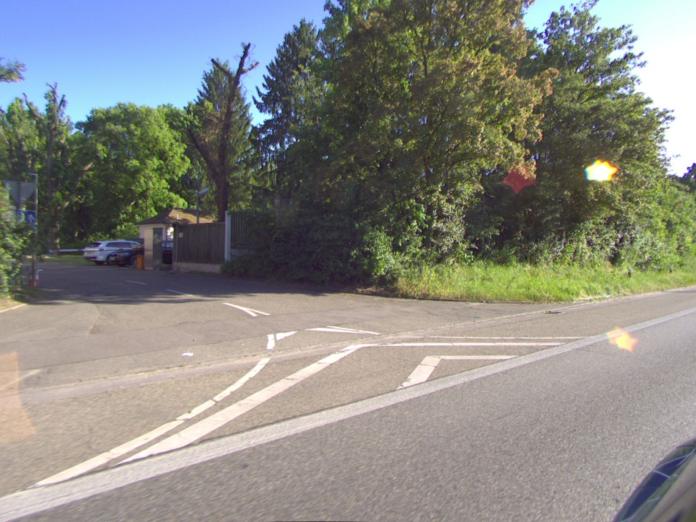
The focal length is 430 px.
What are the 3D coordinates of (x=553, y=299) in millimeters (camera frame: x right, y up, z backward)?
(7366, -1320, -16118)

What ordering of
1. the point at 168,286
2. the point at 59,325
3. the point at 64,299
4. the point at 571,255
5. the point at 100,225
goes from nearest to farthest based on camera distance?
the point at 59,325, the point at 64,299, the point at 168,286, the point at 571,255, the point at 100,225

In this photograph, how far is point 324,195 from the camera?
15.7 m

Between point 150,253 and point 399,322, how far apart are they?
14.5 meters

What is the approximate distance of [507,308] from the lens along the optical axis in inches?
532

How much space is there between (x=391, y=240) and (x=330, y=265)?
2606 mm

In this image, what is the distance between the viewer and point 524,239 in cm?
2192

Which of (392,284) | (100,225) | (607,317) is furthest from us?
(100,225)

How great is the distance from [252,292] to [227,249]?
4989 mm

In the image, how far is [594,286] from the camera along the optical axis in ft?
59.9

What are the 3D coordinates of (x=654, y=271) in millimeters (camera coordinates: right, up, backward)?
(19091, -602, -28389)

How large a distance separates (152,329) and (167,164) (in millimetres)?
50042

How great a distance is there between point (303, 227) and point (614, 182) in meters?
16.2

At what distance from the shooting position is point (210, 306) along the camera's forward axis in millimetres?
10260

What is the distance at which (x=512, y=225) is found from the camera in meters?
21.5

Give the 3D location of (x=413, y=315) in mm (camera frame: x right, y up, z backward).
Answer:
(1654, -1332, -11157)

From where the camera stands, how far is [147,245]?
20.1 metres

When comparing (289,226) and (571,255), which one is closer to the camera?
(289,226)

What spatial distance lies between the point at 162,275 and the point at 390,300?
9.41 m

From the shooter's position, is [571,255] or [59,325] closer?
[59,325]

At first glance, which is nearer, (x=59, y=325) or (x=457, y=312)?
(x=59, y=325)

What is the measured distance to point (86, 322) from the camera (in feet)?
26.3

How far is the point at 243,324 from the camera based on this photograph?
28.8 ft
